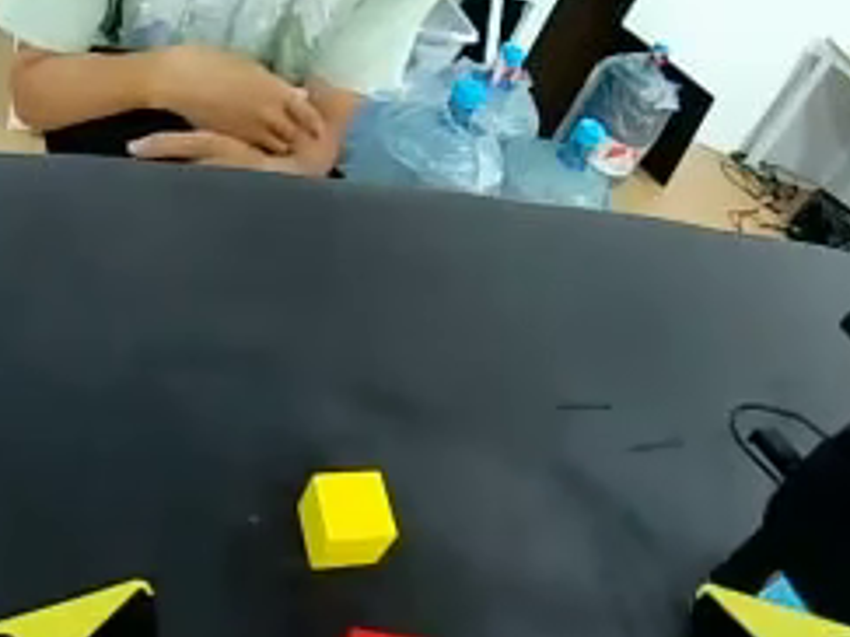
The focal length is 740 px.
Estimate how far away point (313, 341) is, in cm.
37.9
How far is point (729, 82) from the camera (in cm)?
267.7
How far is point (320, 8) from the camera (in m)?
0.720
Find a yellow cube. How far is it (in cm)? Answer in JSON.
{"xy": [344, 512], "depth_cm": 28.5}
